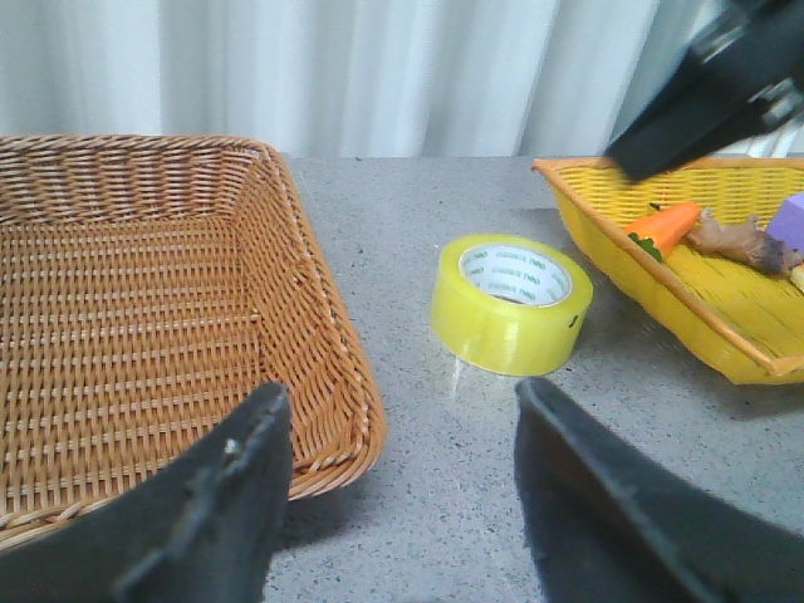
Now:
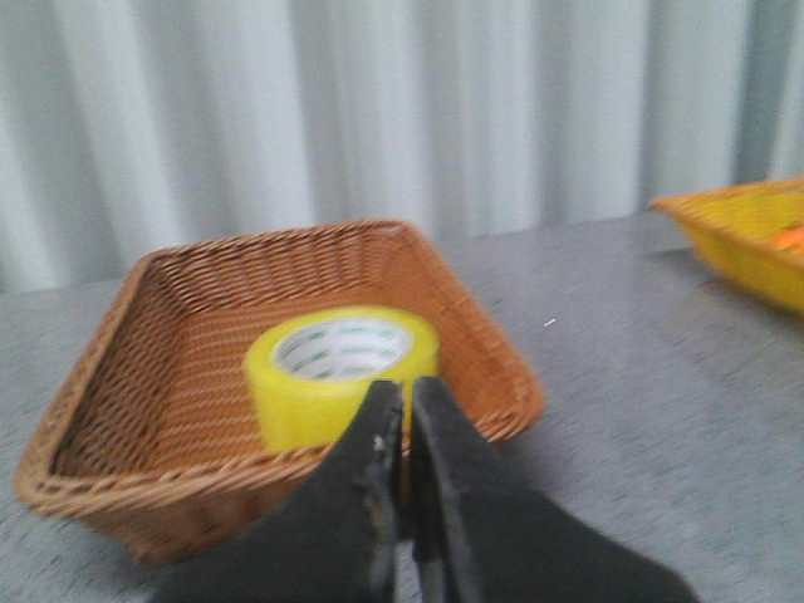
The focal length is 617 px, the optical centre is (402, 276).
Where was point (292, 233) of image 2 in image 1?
[130, 140]
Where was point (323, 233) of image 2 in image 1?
[169, 145]
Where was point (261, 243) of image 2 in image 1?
[89, 148]
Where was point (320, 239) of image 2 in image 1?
[166, 152]
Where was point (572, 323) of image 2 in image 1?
[432, 290]
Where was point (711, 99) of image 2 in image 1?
[611, 46]
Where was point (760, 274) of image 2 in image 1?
[616, 266]
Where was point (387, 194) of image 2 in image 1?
[256, 90]
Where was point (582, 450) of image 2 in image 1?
[417, 453]
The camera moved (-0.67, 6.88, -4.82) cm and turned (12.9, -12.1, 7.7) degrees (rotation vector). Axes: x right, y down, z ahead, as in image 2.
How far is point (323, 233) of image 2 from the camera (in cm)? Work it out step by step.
In image 1: (169, 145)
Lens distortion: small
Corrected for the turn = (169, 145) rotated by (-12.9, 12.1, -7.7) degrees = (306, 311)
Parallax in y = 311 - 233 = 78 px
Pixels from centre = 311 - 276 = 35 px
Depth = (focal length · move down - pixels from centre · move ahead) / parallax = (617 · 6.88 - 35 · (-4.82)) / 78 = (4244.96 - (-168.7)) / 78 = 4413.66 / 78 = 56.6 cm
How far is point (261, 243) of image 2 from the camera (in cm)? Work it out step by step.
In image 1: (89, 148)
Lens distortion: small
Corrected for the turn = (89, 148) rotated by (-12.9, 12.1, -7.7) degrees = (238, 324)
Parallax in y = 324 - 243 = 81 px
Pixels from centre = 324 - 276 = 48 px
Depth = (focal length · move down - pixels from centre · move ahead) / parallax = (617 · 6.88 - 48 · (-4.82)) / 81 = (4244.96 - (-231.36)) / 81 = 4476.32 / 81 = 55.3 cm
